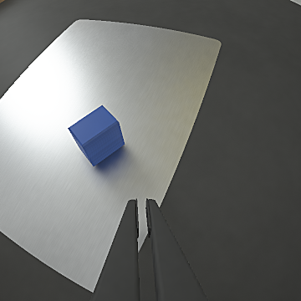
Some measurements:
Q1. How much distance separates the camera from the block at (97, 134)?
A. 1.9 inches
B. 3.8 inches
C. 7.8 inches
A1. C

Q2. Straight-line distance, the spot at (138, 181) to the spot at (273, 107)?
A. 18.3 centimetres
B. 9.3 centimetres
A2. A

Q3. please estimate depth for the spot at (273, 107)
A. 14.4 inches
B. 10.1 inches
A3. B

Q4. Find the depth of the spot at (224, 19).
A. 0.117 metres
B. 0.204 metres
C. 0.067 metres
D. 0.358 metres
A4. D

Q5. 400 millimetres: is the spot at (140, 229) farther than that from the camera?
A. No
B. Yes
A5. A

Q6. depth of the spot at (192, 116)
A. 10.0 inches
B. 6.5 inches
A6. A

